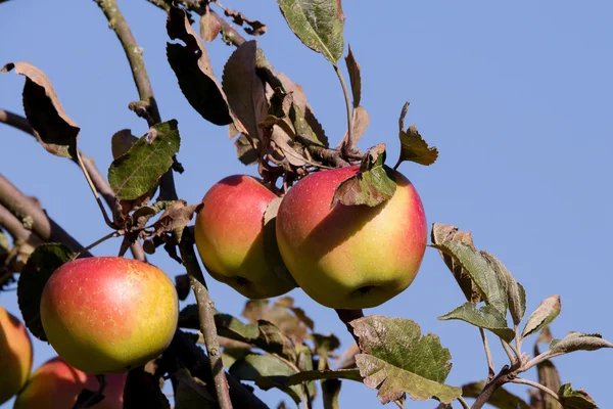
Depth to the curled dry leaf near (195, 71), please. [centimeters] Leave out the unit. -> 75.5
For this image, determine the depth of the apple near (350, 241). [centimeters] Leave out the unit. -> 67.8
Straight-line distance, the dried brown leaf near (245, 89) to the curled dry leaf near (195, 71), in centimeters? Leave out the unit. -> 3.0
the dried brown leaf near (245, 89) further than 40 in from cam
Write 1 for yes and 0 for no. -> 0
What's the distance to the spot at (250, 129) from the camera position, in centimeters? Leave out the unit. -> 76.9
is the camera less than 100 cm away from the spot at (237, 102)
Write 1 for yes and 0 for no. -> 1
